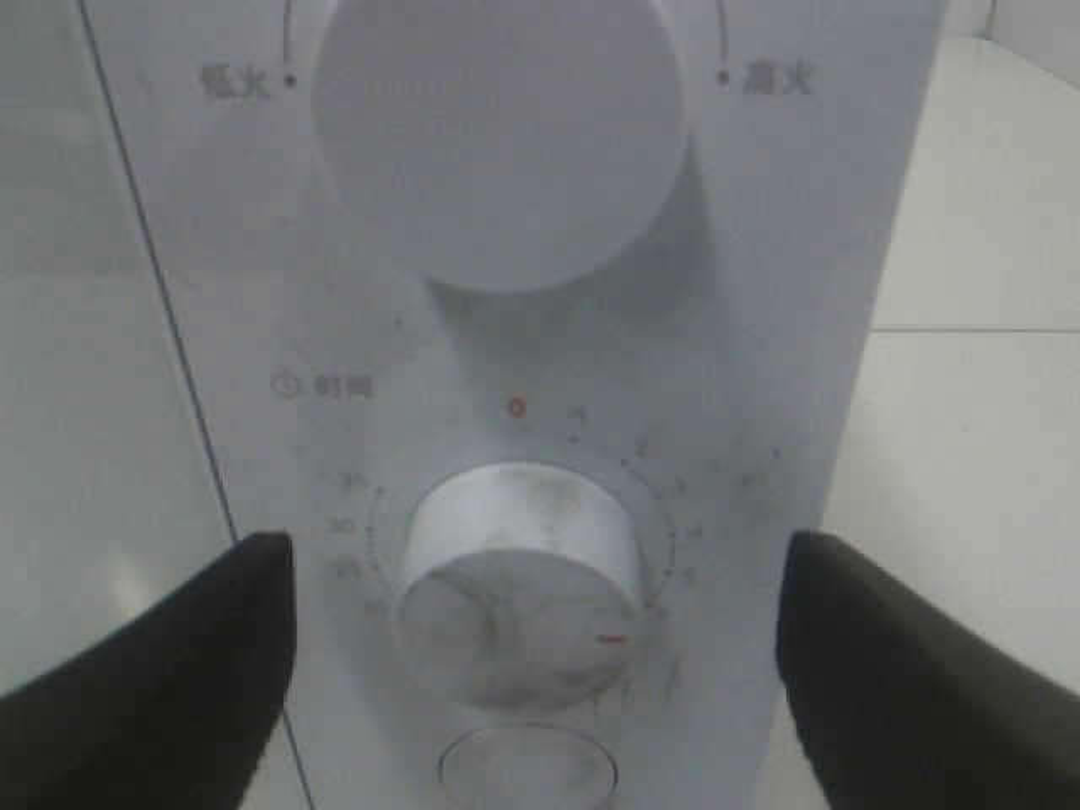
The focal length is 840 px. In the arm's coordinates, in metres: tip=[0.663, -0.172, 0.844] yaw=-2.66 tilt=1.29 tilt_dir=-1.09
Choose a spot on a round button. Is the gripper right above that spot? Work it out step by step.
Round button: at (529, 770)
Spot straight below the gripper: (541, 591)
Offset right in the image ≈ -0.001 m
Offset up in the image ≈ 0.009 m (measured parallel to the ground, though from here the point appears below the landing spot)
Image right, in the arm's axes = (cos(yaw), sin(yaw)) = (cos(-2.66), sin(-2.66)) = (-0.886, -0.463)
Image up, in the arm's axes = (-sin(yaw), cos(yaw)) = (0.463, -0.886)
Move = offset right · image right + offset up · image up = -0.001 · (-0.886, -0.463) + 0.009 · (0.463, -0.886) = (0.005, -0.008) m
Target = tip + move = (0.663, -0.172) + (0.005, -0.008) = (0.668, -0.180) m
Length of the move = √(0.005² + (-0.008)²) = 0.009 m
Lined up (within 0.02 m)? 0.009 < 0.02, so yes
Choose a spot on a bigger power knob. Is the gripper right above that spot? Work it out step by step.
Bigger power knob: at (500, 134)
Spot straight below the gripper: (541, 591)
Offset right in the image ≈ -0.005 m
Offset up in the image ≈ 0.001 m
Image right, in the arm's axes = (cos(yaw), sin(yaw)) = (cos(-2.66), sin(-2.66)) = (-0.886, -0.463)
Image up, in the arm's axes = (-sin(yaw), cos(yaw)) = (0.463, -0.886)
Move = offset right · image right + offset up · image up = -0.005 · (-0.886, -0.463) + 0.001 · (0.463, -0.886) = (0.005, 0.001) m
Target = tip + move = (0.663, -0.172) + (0.005, 0.001) = (0.668, -0.171) m
Length of the move = √(0.005² + 0.001²) = 0.005 m
Lined up (within 0.02 m)? 0.005 < 0.02, so yes
